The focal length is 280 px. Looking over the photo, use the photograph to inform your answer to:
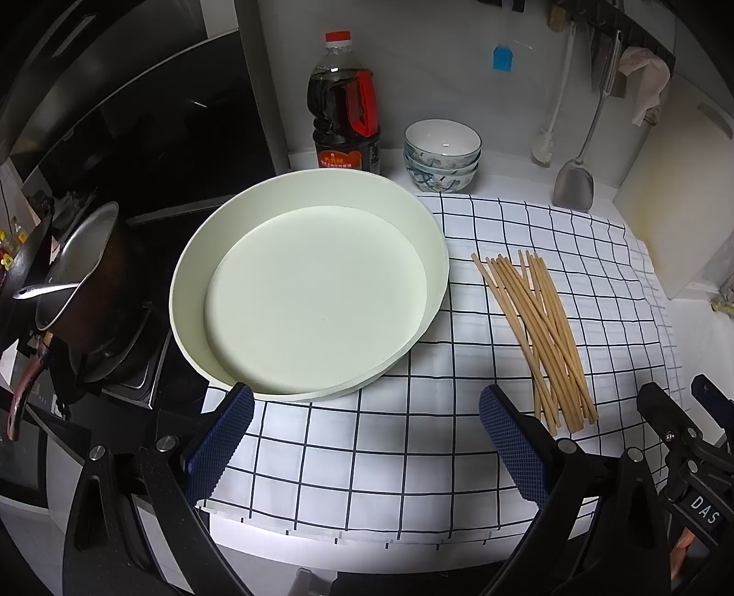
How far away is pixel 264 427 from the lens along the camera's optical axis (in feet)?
0.827

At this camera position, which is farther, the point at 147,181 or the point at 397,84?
the point at 147,181

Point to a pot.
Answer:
(78,294)

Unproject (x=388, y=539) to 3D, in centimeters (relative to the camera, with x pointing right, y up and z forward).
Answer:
(1.9, -21.0, 19.0)

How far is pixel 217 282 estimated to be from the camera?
1.052 ft

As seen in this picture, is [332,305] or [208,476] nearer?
[208,476]

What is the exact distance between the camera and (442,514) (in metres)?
0.201

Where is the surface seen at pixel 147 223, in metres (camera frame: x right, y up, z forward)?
(-0.479, 0.182, 0.455)

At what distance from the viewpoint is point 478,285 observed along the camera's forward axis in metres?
0.332

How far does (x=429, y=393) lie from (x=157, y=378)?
0.332 m

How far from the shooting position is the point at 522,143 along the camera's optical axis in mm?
402

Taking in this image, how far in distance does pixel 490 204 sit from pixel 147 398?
0.555 metres

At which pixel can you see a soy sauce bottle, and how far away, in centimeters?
(346, 115), 31.3 centimeters

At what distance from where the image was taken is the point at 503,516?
0.624 ft

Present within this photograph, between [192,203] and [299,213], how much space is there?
0.268m

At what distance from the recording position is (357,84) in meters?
0.275

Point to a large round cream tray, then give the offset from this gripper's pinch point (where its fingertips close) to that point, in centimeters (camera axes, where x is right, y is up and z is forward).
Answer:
(307,284), offset (-6.7, 5.9, 18.0)

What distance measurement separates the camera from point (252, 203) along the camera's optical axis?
339mm

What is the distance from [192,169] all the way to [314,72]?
274 mm

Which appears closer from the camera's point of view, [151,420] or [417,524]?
[417,524]
